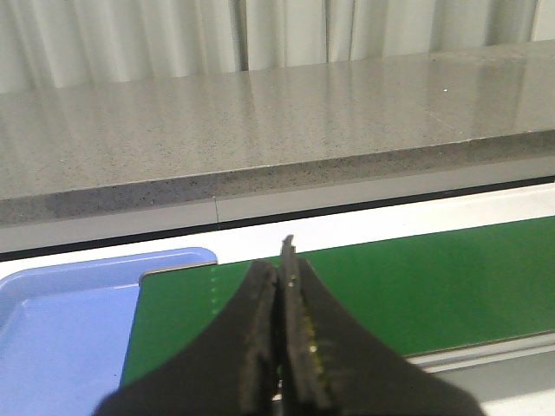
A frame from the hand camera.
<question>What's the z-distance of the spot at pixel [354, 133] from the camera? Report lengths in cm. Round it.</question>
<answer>69 cm or so.</answer>
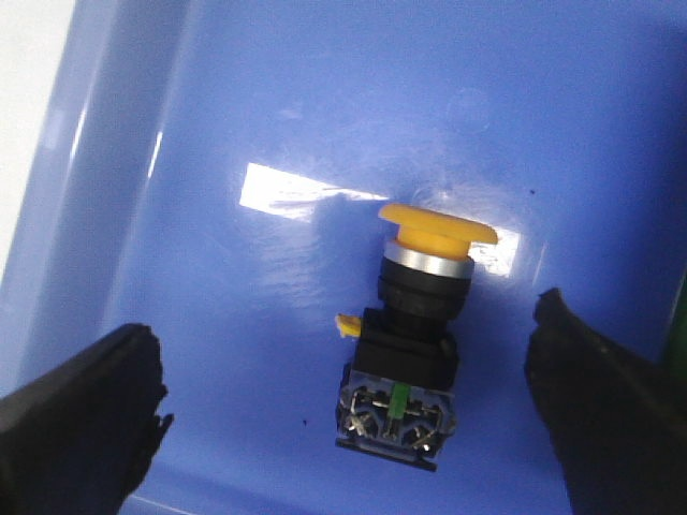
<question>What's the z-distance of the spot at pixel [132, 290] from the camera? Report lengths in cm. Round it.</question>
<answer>20 cm or so.</answer>
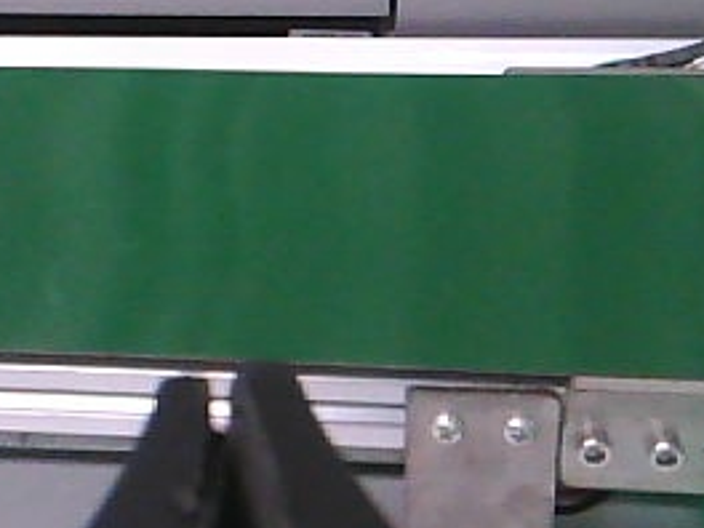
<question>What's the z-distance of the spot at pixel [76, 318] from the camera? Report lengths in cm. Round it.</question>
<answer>31 cm or so.</answer>
